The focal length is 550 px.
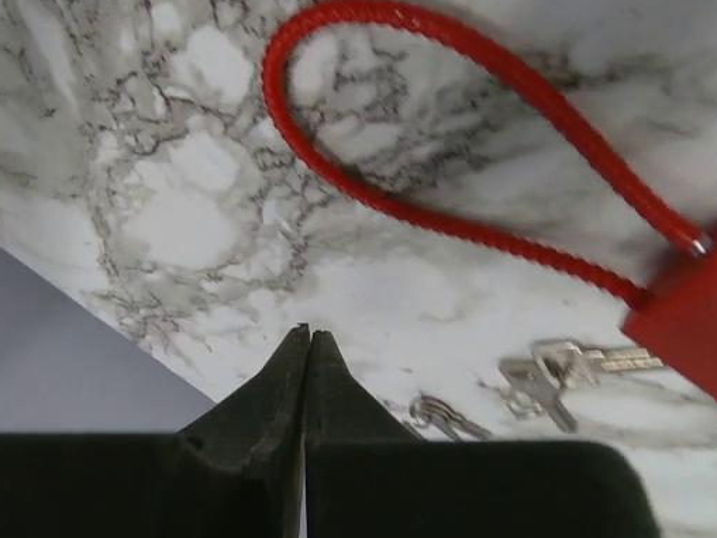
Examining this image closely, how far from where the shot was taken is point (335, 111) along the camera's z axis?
146mm

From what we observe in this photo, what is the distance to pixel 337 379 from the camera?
4.05 inches

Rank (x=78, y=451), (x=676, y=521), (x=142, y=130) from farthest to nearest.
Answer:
1. (x=676, y=521)
2. (x=142, y=130)
3. (x=78, y=451)

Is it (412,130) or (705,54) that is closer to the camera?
(705,54)

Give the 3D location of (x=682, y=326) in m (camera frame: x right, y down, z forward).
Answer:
(0.069, 0.012, 0.119)

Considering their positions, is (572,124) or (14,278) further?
(14,278)

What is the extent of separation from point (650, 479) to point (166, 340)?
0.905 feet

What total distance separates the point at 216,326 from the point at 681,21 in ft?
0.82

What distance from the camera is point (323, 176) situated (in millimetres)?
161

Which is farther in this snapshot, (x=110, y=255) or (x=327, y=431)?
(x=110, y=255)

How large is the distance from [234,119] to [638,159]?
0.361 ft

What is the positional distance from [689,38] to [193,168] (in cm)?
15.2

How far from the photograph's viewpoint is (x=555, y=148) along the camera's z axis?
125mm

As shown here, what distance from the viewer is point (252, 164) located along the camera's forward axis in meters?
0.18

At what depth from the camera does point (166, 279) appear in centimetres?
28.0

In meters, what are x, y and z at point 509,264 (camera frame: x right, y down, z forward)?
(0.043, -0.001, 0.158)

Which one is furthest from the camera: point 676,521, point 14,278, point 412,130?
point 14,278

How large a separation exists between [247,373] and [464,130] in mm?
238

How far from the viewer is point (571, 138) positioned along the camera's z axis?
116 mm

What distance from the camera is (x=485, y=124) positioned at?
0.421 ft

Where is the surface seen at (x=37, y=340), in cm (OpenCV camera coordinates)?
(-24.7, 5.5, 41.1)

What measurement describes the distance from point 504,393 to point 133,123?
169 millimetres

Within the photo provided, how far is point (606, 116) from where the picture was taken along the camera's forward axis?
0.11 meters
